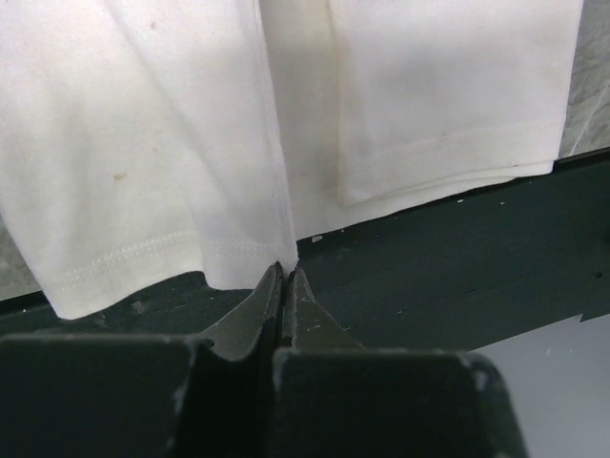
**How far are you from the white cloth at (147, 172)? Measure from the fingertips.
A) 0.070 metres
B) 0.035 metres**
A)

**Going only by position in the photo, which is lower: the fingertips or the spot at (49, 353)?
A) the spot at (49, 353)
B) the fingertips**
A)

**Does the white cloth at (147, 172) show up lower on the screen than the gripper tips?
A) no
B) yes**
A)

